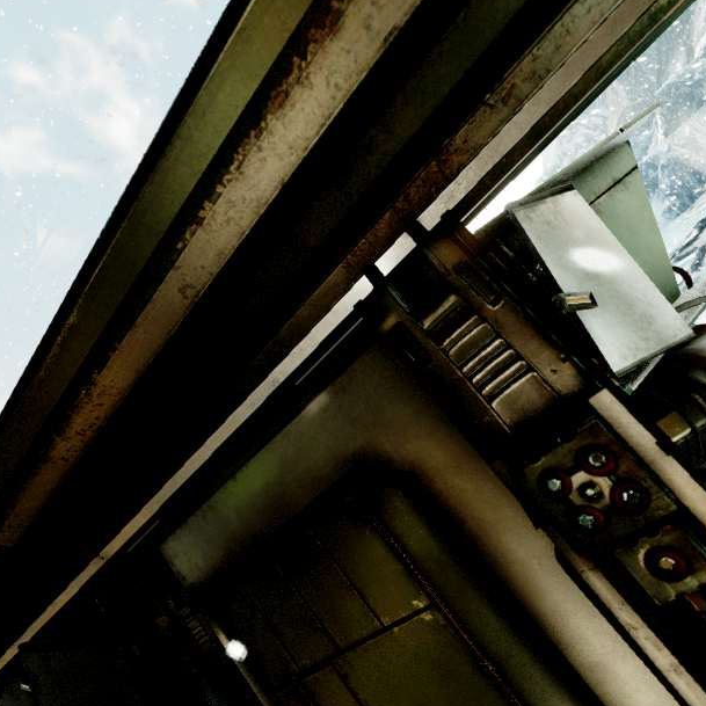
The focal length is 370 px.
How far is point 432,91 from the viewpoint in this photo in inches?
30.0

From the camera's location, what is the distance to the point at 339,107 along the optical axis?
0.75 metres

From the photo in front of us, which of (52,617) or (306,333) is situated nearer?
(306,333)

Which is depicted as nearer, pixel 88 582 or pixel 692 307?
pixel 692 307

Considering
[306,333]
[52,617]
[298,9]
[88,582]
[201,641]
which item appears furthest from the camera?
[52,617]

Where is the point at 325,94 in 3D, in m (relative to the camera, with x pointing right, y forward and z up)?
(-0.05, 0.74, 0.51)

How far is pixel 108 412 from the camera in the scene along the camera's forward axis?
1131 mm

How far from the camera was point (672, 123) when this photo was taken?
3667 cm

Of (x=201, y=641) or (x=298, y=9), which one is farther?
(x=201, y=641)

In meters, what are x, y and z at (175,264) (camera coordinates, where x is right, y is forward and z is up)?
(-0.42, 0.89, 0.21)

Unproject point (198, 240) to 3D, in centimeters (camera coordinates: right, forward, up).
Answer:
(-36, 87, 26)

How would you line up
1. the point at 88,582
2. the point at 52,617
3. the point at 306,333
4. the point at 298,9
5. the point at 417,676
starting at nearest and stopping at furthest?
1. the point at 298,9
2. the point at 306,333
3. the point at 417,676
4. the point at 88,582
5. the point at 52,617

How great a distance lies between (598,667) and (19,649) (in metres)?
2.82

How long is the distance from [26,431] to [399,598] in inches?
49.5

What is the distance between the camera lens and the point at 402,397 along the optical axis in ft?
3.48

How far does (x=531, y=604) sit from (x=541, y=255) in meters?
1.00

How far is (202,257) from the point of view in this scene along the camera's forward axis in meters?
0.89

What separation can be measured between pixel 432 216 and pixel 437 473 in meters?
0.70

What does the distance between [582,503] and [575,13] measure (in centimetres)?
96

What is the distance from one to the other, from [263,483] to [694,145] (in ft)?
161

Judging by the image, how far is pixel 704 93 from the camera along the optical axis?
3399 cm

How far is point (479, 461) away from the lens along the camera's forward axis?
3.28 ft

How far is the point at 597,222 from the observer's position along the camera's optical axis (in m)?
1.23
